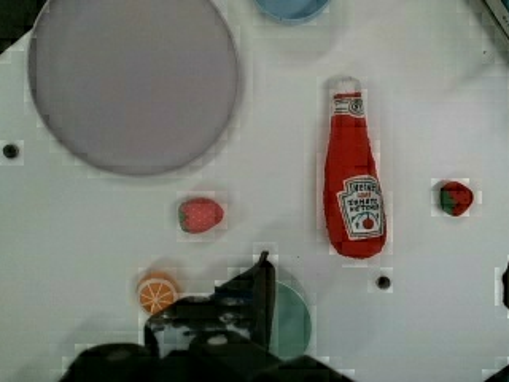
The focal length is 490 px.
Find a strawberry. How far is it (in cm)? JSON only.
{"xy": [201, 212], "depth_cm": 57.6}
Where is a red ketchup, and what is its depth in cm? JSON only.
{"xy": [353, 198], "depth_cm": 54.1}
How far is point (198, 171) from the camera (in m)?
0.594
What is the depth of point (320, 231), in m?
0.598
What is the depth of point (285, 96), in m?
0.597
